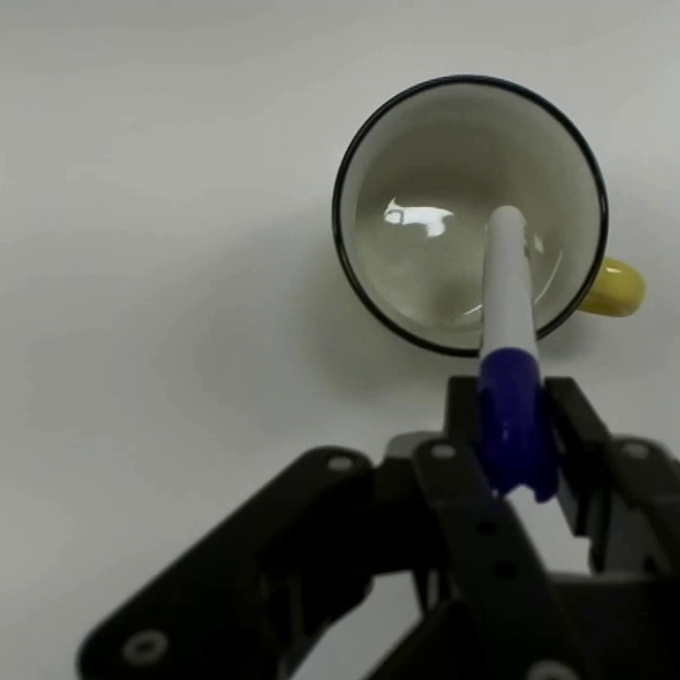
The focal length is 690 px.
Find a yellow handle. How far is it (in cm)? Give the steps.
Location: (616, 291)
Edges: (605, 315), (629, 266)
Size in pixels = sqrt((629 - 605)^2 + (315 - 266)^2) = 55 px
Physical size: about 2.1 cm
Distance = focal length * physical size / size in pixels = 690 * 2.1 / 55 = 26.3 cm
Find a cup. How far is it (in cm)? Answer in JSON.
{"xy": [465, 147], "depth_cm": 28.6}
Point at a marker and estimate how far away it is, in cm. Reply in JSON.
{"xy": [516, 426], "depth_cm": 15.4}
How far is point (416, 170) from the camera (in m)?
0.304
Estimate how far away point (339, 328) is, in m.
0.320
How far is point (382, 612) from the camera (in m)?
0.315
